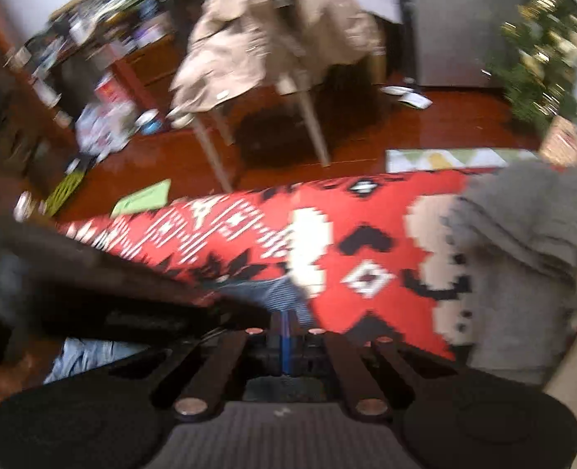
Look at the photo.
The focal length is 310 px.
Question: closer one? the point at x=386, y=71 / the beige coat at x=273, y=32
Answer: beige coat at x=273, y=32

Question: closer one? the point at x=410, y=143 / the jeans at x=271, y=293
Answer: jeans at x=271, y=293

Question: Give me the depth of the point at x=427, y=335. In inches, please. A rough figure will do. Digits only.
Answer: 7

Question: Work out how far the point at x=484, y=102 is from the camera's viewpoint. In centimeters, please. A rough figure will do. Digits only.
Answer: 101

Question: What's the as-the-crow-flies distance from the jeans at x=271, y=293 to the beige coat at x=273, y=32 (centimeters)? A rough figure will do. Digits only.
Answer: 67

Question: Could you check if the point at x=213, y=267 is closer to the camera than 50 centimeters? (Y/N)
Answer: Y

